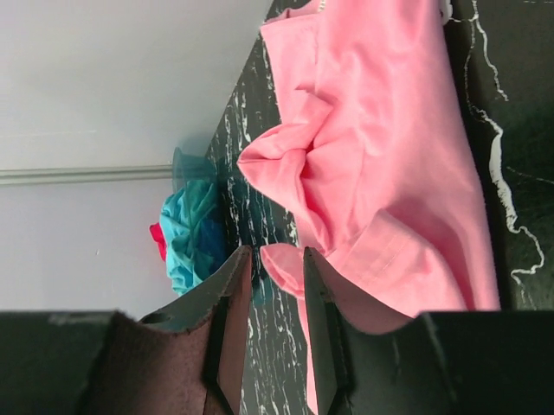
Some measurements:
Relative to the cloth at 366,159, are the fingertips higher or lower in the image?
Lower.
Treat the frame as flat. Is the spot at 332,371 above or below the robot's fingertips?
Below.
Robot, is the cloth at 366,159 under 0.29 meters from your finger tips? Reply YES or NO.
YES.
